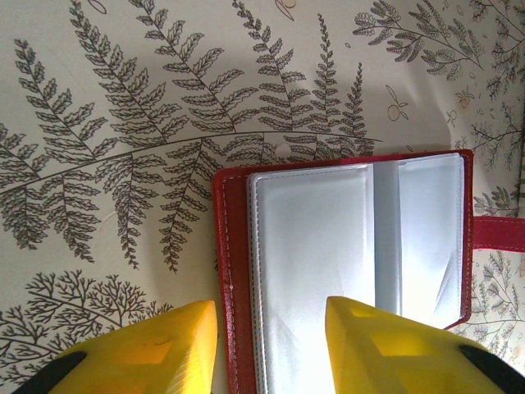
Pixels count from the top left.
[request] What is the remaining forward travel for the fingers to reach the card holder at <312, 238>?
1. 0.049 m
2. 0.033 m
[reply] 2.
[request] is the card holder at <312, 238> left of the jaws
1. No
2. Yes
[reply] 1.
